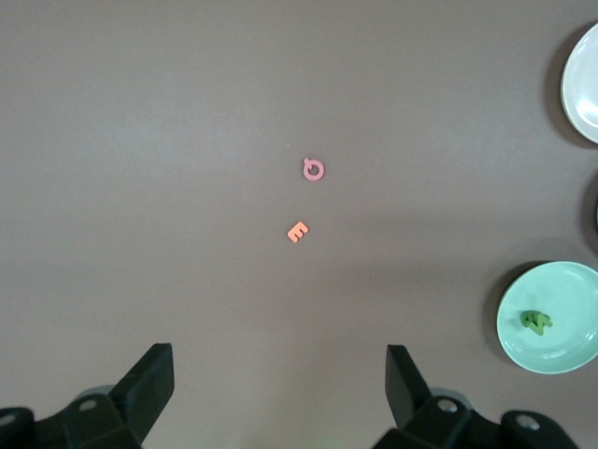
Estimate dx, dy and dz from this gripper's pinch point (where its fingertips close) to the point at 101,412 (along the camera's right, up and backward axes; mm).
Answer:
(-46, 11, 63)

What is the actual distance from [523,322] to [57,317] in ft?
2.67

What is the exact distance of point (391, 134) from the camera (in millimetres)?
584

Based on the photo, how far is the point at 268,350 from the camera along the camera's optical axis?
0.64m

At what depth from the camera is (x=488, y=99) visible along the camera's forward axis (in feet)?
1.89

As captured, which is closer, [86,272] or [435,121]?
[435,121]

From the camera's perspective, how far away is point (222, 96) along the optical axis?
0.58 m

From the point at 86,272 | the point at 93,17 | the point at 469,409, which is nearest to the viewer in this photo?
the point at 469,409

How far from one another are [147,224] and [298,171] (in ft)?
0.88

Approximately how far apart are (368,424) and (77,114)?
73.3 centimetres

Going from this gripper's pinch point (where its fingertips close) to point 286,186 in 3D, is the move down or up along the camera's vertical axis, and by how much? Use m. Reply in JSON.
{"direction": "up", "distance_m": 0.131}

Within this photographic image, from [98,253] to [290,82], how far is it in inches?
16.88

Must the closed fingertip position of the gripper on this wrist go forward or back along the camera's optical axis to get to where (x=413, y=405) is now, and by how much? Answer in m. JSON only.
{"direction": "back", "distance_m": 0.051}

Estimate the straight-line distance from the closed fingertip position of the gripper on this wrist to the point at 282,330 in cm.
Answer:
48.5

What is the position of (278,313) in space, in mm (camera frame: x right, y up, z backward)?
(-40, -148, -630)

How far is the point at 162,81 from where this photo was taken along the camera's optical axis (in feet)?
1.88

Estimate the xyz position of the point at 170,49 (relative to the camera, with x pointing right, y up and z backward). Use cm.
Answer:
(-20.7, 28.2, -56.5)

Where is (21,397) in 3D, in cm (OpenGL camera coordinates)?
(-51.0, -30.6, -65.4)

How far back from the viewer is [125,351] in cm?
64.1

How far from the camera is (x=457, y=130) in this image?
58.4 cm

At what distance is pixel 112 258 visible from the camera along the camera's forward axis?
2.020 feet

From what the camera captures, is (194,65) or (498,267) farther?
(498,267)

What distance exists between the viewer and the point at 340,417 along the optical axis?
660 millimetres

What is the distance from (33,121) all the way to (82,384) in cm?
46.4

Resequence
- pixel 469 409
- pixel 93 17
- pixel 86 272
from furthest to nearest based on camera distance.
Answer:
pixel 86 272, pixel 93 17, pixel 469 409

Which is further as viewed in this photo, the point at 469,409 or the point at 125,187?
the point at 125,187

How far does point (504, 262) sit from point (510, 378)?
217 millimetres
